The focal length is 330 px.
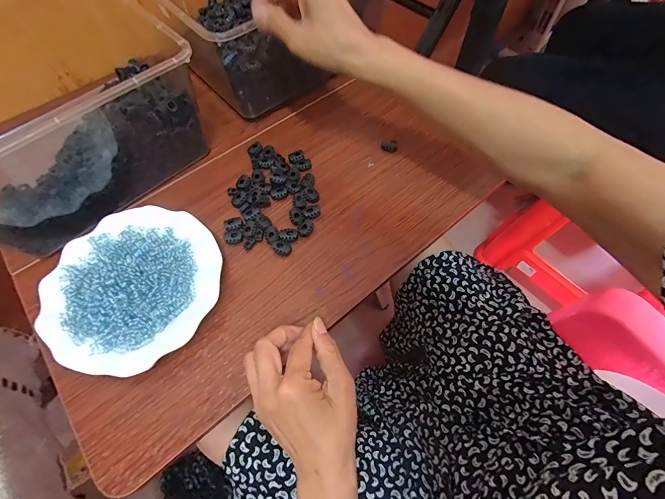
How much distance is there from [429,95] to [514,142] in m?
0.09

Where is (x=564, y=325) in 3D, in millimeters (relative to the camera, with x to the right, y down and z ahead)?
(315, 104, 453)

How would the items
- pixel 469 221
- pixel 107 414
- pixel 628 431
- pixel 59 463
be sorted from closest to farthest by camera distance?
pixel 628 431
pixel 107 414
pixel 59 463
pixel 469 221

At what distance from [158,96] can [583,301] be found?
582 mm

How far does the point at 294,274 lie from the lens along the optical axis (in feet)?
1.26

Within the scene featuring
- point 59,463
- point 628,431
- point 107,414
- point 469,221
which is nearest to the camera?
point 628,431

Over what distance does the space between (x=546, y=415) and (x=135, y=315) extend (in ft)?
1.49

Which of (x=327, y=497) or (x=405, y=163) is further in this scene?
(x=405, y=163)

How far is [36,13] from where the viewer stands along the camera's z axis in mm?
457

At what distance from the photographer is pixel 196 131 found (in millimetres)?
431

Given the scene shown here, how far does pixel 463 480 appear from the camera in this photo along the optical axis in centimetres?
37.3

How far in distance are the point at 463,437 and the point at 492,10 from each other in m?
0.57

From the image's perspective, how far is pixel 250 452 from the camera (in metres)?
0.39

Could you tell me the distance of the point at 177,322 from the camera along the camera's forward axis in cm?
34.3

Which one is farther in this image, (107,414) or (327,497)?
(107,414)

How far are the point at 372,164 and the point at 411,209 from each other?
8.9 cm

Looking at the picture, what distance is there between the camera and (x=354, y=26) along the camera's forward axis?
0.31 m

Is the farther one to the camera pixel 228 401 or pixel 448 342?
pixel 448 342

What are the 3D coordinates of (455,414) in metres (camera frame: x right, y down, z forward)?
(0.169, 0.226, 0.456)

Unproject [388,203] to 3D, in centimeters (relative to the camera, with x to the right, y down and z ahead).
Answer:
(7.1, -5.9, 42.2)

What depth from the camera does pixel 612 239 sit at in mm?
272

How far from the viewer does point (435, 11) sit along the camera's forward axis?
1.732ft

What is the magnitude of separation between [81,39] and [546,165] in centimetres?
64.1
